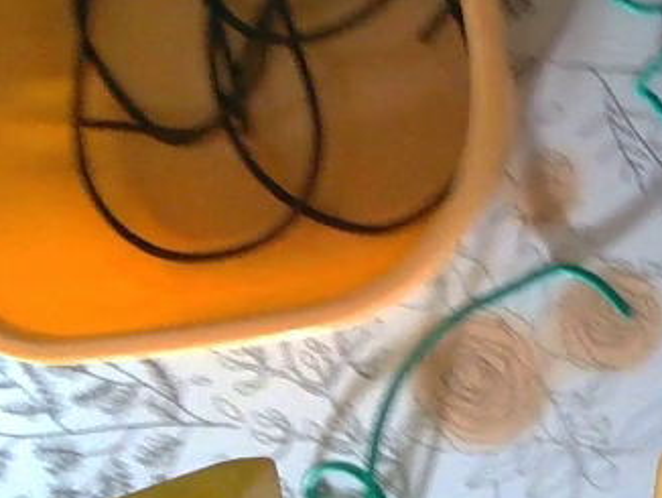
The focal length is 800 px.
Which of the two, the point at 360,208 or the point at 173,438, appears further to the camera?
the point at 173,438

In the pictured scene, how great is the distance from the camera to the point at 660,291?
0.650ft

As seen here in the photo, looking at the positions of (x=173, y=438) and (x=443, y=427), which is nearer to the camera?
(x=443, y=427)

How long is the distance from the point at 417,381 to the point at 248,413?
57mm

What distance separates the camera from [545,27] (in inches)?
8.12

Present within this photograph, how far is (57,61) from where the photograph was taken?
0.262 meters

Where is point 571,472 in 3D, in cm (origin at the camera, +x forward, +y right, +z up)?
(21.2, 6.5, -6.1)

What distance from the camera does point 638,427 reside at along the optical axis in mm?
203

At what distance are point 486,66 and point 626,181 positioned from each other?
0.072 metres

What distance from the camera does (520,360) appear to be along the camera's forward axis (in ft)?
0.709

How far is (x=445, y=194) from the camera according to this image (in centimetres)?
21.4

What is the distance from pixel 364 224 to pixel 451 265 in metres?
0.027

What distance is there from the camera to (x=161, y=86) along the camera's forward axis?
10.10 inches

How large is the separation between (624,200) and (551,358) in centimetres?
4.7

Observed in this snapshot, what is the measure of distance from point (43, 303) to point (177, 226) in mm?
49

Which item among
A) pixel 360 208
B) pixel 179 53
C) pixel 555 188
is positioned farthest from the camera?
pixel 179 53

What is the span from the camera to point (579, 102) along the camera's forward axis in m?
0.204

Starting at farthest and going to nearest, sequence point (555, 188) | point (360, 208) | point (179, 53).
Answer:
point (179, 53) > point (360, 208) > point (555, 188)

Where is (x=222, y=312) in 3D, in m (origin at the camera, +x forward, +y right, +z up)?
(0.193, -0.025, -0.014)

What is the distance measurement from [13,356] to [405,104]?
4.61 inches

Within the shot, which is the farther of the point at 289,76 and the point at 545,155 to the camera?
the point at 289,76

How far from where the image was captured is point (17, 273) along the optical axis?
226 millimetres

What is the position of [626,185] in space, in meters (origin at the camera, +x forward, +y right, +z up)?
(0.200, 0.078, 0.016)
